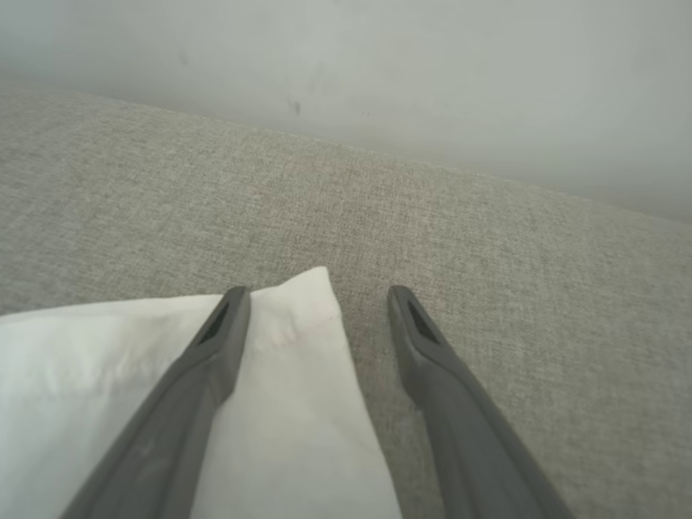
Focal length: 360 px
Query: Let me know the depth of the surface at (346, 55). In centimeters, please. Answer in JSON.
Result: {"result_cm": 22.0}
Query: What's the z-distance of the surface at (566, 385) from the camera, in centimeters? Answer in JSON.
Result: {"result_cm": 9.6}
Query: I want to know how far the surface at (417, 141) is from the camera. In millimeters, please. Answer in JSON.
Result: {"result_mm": 264}
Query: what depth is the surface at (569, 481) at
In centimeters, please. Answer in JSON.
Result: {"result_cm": 8.3}
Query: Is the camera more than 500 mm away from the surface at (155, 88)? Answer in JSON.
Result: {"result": false}
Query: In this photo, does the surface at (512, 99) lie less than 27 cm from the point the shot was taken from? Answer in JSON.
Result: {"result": true}
